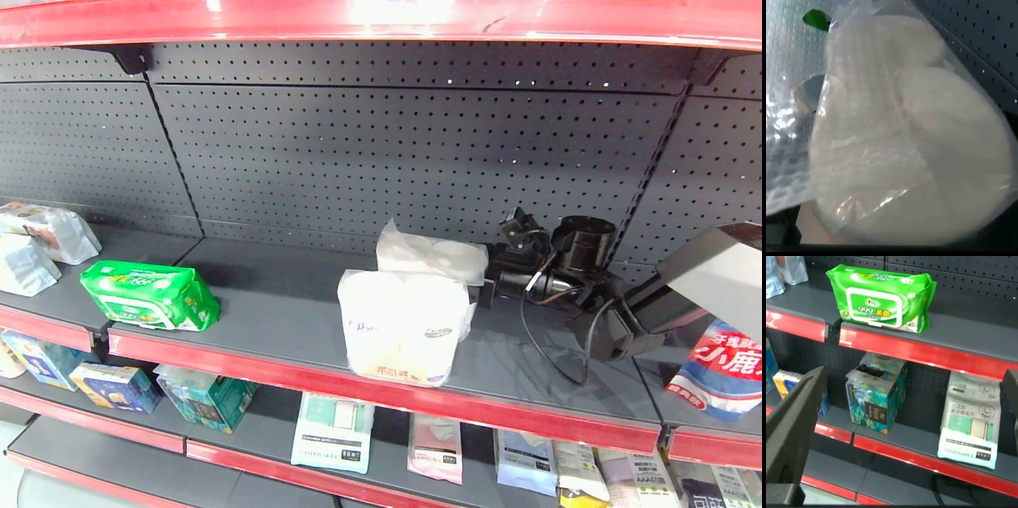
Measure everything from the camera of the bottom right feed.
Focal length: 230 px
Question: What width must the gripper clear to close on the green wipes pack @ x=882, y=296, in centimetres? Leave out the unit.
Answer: 10.7

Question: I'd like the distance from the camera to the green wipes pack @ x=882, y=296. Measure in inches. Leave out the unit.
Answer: 16.6

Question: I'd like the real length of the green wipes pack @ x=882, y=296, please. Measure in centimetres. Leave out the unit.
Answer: 18.8

